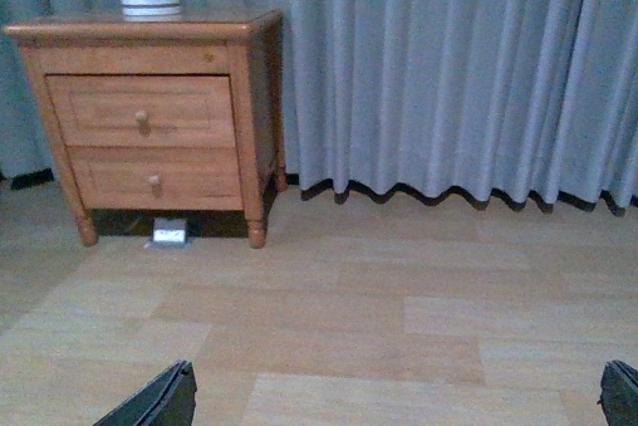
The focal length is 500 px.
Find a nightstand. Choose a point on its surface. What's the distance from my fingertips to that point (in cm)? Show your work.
Where the fingertips would meet: at (393, 379), depth ≈ 10.0 cm
Nightstand: at (160, 107), depth ≈ 101.9 cm
Ahead = object depth − fingertip depth = 101.9 − 10.0 = 91.9 cm
Right of the fingertips ≈ -40.6 cm
Down from the fingertips ≈ -35.0 cm
Distance = √(ahead² + right² + down²) = √(91.9² + (-40.6)² + (-35.0)²) = 106.4 cm
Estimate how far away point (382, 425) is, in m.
0.782
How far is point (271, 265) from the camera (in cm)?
120.3
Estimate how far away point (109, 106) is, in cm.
101.9
